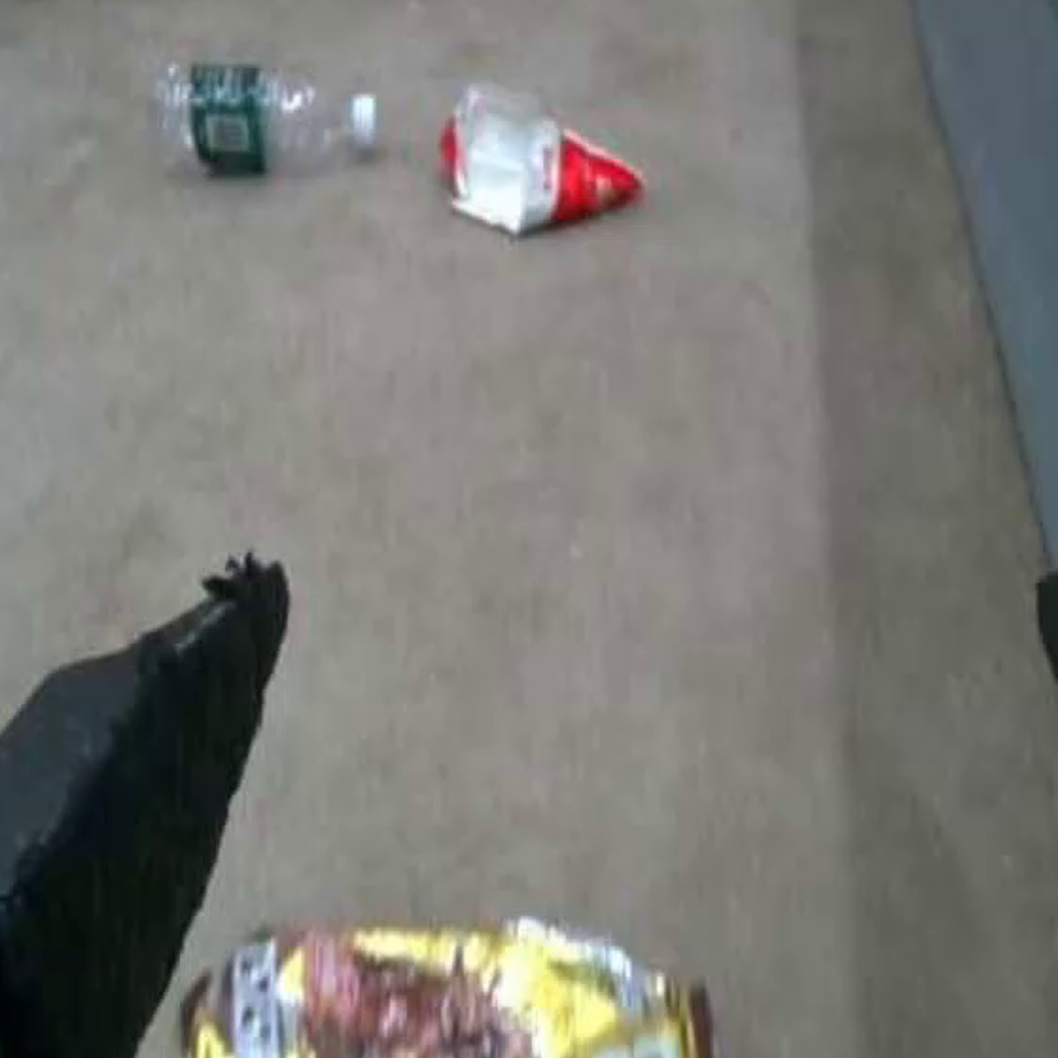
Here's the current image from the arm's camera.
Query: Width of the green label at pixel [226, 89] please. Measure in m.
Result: 0.055 m
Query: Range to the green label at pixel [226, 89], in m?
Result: 0.726 m
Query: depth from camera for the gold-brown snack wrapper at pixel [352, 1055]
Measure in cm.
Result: 34.2 cm
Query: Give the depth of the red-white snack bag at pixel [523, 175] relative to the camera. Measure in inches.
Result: 27.9 in
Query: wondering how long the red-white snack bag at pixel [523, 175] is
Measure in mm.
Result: 125 mm
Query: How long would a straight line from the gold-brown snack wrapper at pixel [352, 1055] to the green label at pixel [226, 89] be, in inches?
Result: 24.1 in
